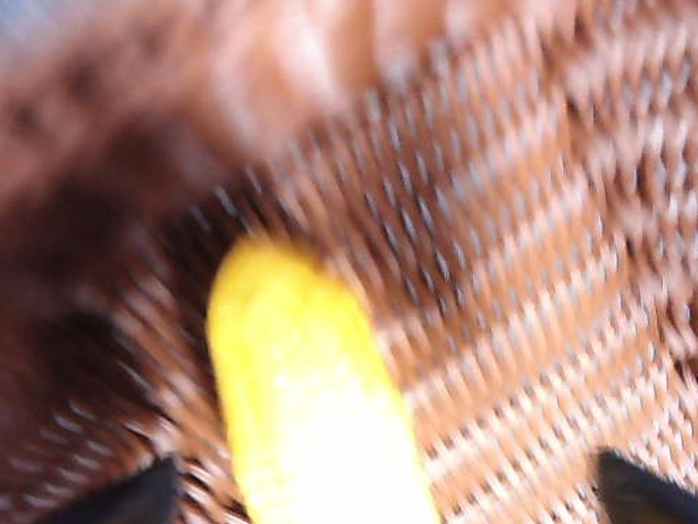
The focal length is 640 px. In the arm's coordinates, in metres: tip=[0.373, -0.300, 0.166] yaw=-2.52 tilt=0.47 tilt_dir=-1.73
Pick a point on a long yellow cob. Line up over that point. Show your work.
Long yellow cob: pixel (329, 473)
Going straight down, the gripper lands at: (347, 444)
Gap right in the picture ≈ -0.005 m
Gap up in the picture ≈ -0.007 m
Picture right, in the arm's axes = (cos(yaw), sin(yaw)) = (cos(-2.52), sin(-2.52)) = (-0.813, -0.582)
Picture up, in the arm's axes = (-sin(yaw), cos(yaw)) = (0.582, -0.813)
Move = gap right * picture right + gap up * picture up = -0.005 * (-0.813, -0.582) + (-0.007) * (0.582, -0.813) = (0.000, 0.009) m
Target = tip + move = (0.373, -0.300) + (0.000, 0.009) = (0.373, -0.291) m
Distance to move = sqrt(0.000^2 + 0.009^2) = 0.009 m
Lined up already (within 0.02 m)? 0.009 < 0.02, so yes
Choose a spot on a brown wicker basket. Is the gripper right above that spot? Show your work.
Brown wicker basket: pixel (574, 211)
Going straight down, the gripper lands at: (347, 444)
Gap right in the picture ≈ 0.080 m
Gap up in the picture ≈ 0.065 m
Picture right, in the arm's axes = (cos(yaw), sin(yaw)) = (cos(-2.52), sin(-2.52)) = (-0.813, -0.582)
Picture up, in the arm's axes = (-sin(yaw), cos(yaw)) = (0.582, -0.813)
Move = gap right * picture right + gap up * picture up = 0.080 * (-0.813, -0.582) + 0.065 * (0.582, -0.813) = (-0.027, -0.099) m
Target = tip + move = (0.373, -0.300) + (-0.027, -0.099) = (0.346, -0.399) m
Distance to move = sqrt((-0.027)^2 + (-0.099)^2) = 0.103 m
Lined up (within 0.02 m)? 0.103 >= 0.02, so no
